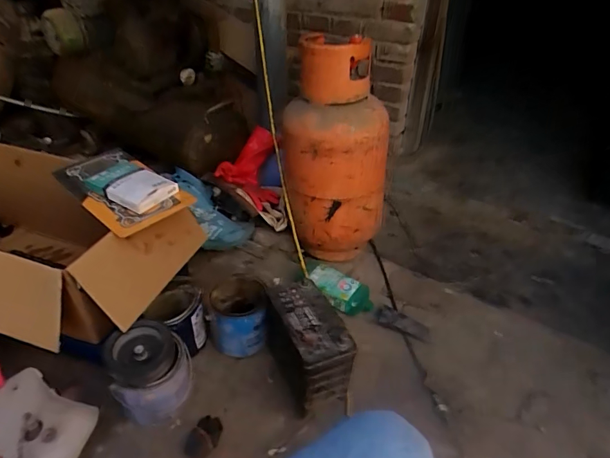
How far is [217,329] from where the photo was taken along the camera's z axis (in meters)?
1.077

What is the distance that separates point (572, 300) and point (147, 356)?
1.125 meters

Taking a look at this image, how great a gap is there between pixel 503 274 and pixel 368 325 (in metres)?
0.466

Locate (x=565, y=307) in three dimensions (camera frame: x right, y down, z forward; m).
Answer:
(0.727, 0.218, 1.180)

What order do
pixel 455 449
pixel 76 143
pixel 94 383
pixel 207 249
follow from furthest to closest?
1. pixel 76 143
2. pixel 207 249
3. pixel 94 383
4. pixel 455 449

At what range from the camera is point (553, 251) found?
4.555 ft

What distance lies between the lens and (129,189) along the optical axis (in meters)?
1.015

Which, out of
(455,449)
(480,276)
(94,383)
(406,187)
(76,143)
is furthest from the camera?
(76,143)

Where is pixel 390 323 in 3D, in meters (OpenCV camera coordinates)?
(0.243, 0.266, 1.193)

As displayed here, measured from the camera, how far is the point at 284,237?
4.880 feet

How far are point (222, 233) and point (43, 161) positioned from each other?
588 millimetres

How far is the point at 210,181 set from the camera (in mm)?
1495

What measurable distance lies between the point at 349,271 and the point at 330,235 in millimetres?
136

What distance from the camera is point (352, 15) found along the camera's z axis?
155.1 cm

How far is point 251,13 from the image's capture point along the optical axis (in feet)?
5.765

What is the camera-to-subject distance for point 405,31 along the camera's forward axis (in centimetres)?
141.0

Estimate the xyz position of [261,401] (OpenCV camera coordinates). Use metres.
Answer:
(-0.103, 0.410, 1.003)

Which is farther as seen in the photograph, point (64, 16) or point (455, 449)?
point (64, 16)

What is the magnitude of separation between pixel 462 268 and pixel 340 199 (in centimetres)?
48.3

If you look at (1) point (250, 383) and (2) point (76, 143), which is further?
(2) point (76, 143)

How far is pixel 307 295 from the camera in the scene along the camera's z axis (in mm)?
1005

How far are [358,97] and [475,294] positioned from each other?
2.290ft
